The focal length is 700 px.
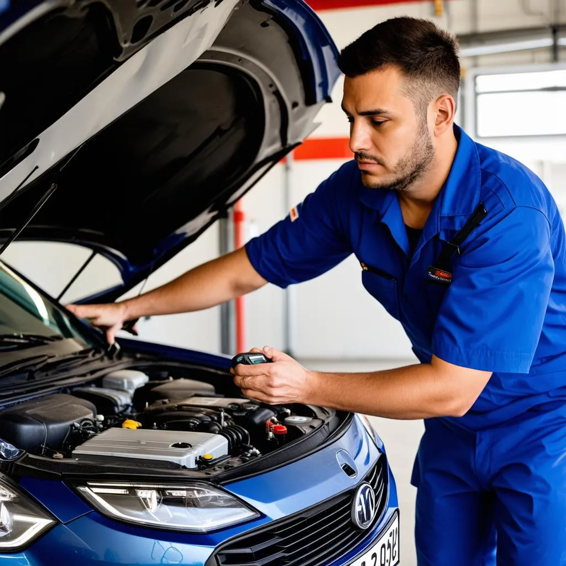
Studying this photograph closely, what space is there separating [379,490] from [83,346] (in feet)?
3.21

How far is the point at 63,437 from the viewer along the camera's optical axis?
158cm

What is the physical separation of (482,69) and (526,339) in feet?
17.0

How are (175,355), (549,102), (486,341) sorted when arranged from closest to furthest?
(486,341)
(175,355)
(549,102)

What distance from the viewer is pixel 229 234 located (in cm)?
526

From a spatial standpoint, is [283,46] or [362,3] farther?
[362,3]

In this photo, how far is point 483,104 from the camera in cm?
620

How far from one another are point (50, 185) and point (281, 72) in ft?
2.30

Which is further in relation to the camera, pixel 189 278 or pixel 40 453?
pixel 189 278

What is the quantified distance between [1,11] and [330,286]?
18.3 feet

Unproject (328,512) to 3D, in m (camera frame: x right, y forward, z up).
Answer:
(0.09, 1.46, -0.48)

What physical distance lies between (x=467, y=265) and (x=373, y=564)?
668 mm

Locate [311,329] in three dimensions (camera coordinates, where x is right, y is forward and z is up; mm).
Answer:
(268, 6605, -434)

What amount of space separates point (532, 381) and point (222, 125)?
1.15m

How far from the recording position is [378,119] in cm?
148

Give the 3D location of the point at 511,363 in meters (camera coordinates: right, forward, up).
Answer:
(0.46, 1.43, -0.16)

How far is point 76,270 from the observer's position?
5.29m

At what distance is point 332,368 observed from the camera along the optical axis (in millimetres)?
6305

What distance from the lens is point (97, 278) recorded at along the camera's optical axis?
5715mm

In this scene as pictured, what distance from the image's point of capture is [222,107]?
6.75 ft

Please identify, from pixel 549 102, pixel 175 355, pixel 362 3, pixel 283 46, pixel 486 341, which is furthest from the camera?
pixel 549 102

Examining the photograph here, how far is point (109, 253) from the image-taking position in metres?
2.46

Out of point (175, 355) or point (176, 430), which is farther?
point (175, 355)
